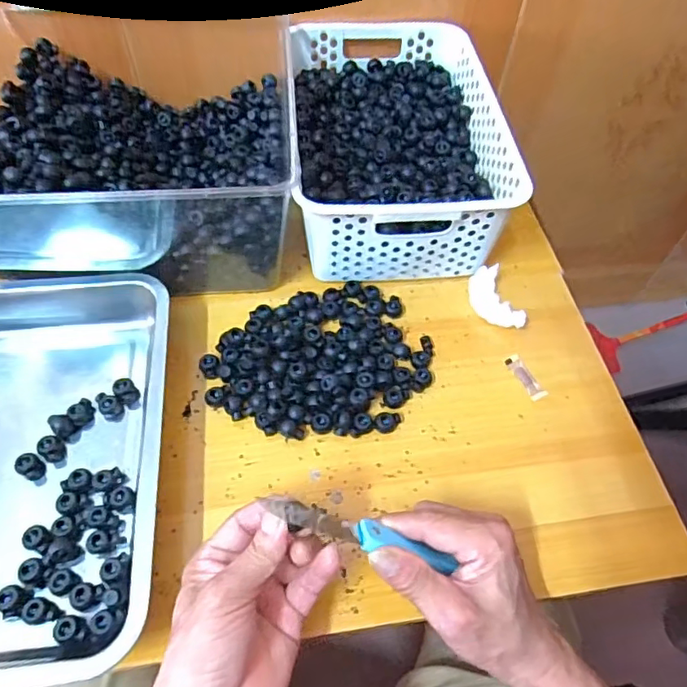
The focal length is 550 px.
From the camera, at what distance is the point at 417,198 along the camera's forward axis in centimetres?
53.6

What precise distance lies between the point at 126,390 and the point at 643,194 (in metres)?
0.863

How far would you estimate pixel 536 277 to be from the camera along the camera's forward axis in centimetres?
57.1

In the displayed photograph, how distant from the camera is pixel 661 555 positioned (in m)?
0.415

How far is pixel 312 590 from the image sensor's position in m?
0.332

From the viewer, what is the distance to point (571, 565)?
411mm

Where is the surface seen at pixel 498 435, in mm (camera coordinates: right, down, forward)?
(132, 78, 469)

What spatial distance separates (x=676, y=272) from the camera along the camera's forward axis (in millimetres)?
1190

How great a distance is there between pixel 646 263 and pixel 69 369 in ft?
3.374

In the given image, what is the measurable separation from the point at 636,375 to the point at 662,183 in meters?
0.412

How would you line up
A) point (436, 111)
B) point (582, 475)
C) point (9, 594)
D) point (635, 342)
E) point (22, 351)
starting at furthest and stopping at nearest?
point (635, 342) → point (436, 111) → point (22, 351) → point (582, 475) → point (9, 594)

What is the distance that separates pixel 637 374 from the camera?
1136mm

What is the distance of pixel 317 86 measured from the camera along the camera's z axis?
2.037 ft

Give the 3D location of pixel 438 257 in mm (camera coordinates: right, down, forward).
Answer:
(90, -81, 523)

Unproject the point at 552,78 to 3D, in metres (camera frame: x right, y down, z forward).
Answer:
(0.272, -0.345, 0.719)

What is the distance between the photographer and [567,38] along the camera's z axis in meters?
0.679

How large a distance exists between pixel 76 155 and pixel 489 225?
1.302ft

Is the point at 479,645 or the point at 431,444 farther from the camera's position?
the point at 431,444

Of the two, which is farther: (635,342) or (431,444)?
(635,342)

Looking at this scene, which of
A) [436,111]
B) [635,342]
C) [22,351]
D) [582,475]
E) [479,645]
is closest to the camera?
[479,645]

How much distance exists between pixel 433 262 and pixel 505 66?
1.093ft

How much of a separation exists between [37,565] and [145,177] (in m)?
0.367

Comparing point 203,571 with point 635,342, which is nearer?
point 203,571
